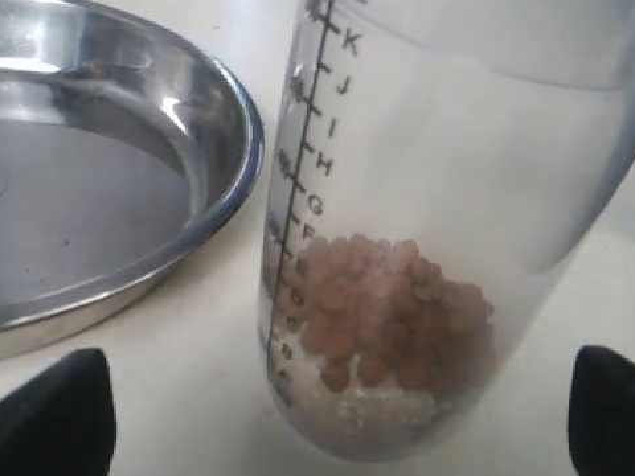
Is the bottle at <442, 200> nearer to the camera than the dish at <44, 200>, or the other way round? The bottle
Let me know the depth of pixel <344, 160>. 13.9 centimeters
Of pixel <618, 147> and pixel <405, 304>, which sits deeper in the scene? Pixel <405, 304>
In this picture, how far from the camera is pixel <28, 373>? 21.1 centimeters
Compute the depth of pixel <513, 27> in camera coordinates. 10.9 centimeters
